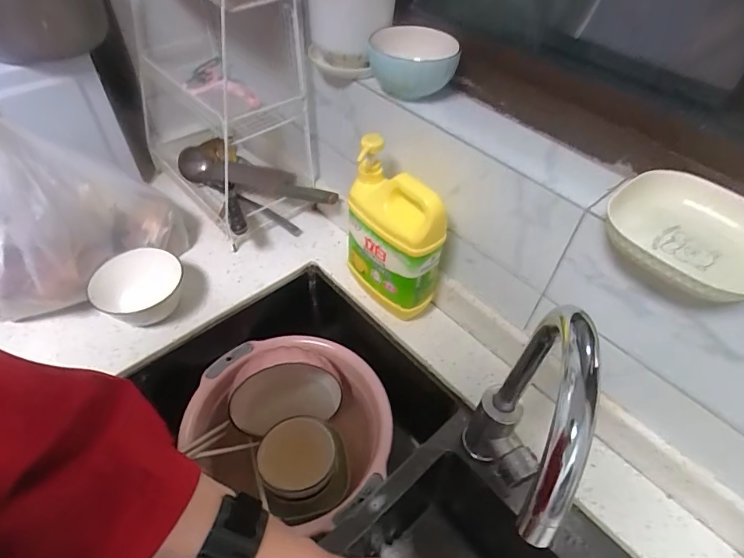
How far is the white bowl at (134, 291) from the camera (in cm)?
65.8
